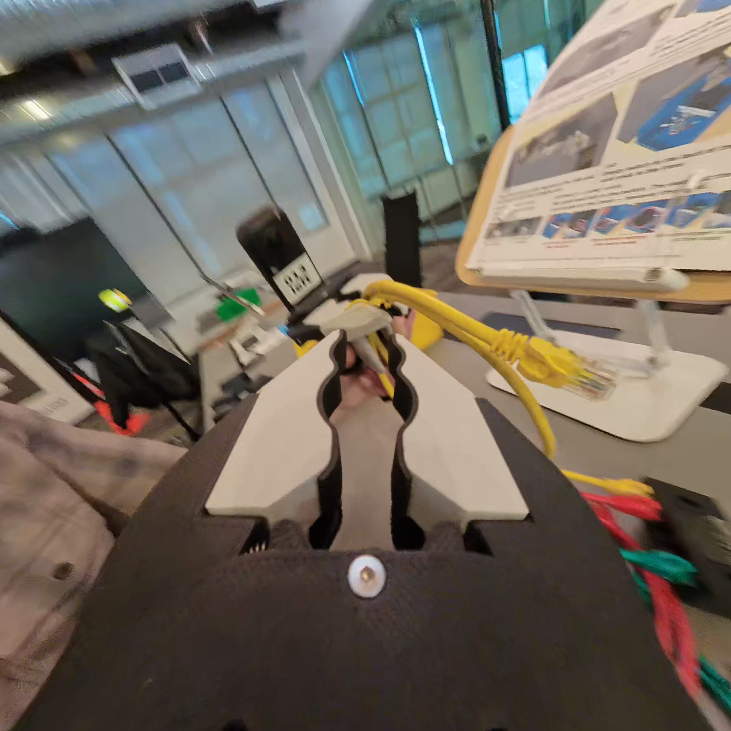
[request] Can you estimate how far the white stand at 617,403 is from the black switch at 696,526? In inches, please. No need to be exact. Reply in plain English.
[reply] The distance of the black switch at 696,526 from the white stand at 617,403 is about 7 in.
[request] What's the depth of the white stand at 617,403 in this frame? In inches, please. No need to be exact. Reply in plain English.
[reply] The camera sees the white stand at 617,403 at a depth of 15 in.
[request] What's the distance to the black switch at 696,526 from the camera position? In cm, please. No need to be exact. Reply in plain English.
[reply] The black switch at 696,526 has a depth from the camera of 23 cm.
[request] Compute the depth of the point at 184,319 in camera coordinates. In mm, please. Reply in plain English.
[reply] The z-distance from the camera to the point at 184,319 is 4695 mm.
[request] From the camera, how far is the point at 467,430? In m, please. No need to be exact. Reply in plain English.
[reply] The camera is separated from the point at 467,430 by 0.08 m.
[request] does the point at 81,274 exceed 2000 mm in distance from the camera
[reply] Yes.
